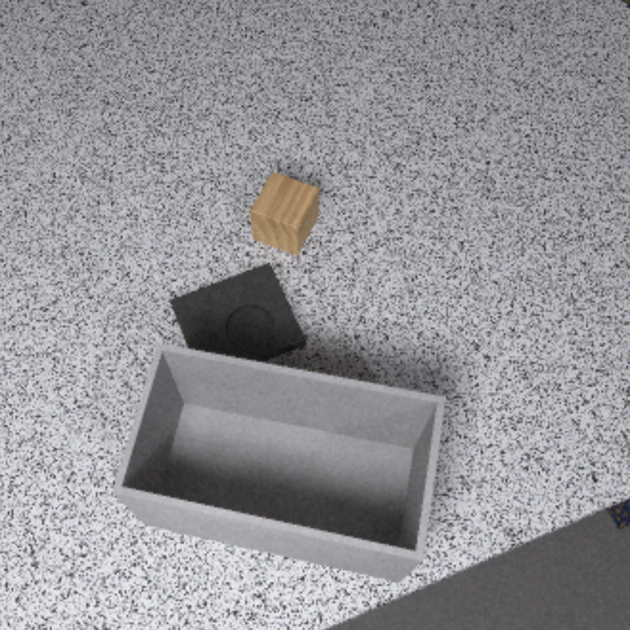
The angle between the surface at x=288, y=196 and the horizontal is 0 degrees.
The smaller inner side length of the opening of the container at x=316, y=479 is 69 mm.
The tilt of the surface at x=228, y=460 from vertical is 90 degrees.
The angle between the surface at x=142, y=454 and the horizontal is 90 degrees.
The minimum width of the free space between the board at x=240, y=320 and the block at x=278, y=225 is 16 mm.
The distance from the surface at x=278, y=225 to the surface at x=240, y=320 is 62 mm.
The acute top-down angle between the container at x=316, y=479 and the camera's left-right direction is 11 degrees.
